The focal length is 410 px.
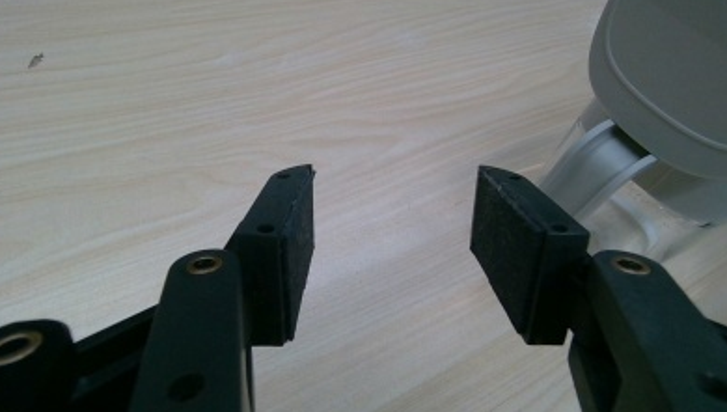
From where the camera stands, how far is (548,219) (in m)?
0.083

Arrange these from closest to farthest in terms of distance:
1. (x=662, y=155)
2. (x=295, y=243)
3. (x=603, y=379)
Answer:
(x=603, y=379) < (x=295, y=243) < (x=662, y=155)

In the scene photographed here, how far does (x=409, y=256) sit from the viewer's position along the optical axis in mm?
210

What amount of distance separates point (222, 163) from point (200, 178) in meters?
0.015

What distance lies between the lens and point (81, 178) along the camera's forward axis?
8.26 inches

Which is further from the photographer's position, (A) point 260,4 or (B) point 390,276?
(A) point 260,4

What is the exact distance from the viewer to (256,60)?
29.0cm

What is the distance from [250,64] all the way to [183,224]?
0.455 feet

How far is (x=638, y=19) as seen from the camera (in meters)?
0.128

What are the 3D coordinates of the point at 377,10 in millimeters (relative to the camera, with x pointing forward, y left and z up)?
(361, -13, 177)

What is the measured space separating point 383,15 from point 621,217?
0.252 meters

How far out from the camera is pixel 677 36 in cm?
12.0

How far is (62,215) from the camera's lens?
0.196 metres

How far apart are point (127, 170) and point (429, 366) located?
18.3 cm

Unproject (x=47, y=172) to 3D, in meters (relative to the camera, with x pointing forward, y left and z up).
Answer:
(0.209, 0.163, 0.017)

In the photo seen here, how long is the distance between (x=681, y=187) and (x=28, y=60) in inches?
14.10

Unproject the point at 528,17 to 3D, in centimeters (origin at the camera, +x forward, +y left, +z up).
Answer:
(39.9, -16.6, 18.9)

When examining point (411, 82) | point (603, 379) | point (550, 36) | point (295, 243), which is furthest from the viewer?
point (550, 36)

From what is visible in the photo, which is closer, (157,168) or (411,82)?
(157,168)

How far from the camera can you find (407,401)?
16.8cm

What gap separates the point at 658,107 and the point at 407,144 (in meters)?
0.147

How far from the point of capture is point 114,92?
251 mm

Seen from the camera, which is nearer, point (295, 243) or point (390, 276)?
point (295, 243)
